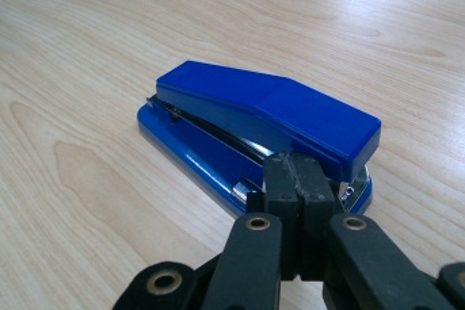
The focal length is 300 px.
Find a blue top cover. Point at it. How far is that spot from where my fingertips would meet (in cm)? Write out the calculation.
Where the fingertips would meet: at (288, 179), depth ≈ 11.2 cm
Blue top cover: at (277, 113), depth ≈ 10.0 cm
Ahead = object depth − fingertip depth = 10.0 − 11.2 = -1.2 cm
Right of the fingertips ≈ -0.5 cm
Down from the fingertips ≈ -2.3 cm
Total distance = √(ahead² + right² + down²) = √((-1.2)² + (-0.5)² + (-2.3)²) = 2.6 cm
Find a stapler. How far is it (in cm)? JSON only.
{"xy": [224, 115], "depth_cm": 12.3}
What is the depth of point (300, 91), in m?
0.11
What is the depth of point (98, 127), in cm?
18.1
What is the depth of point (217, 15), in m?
0.26
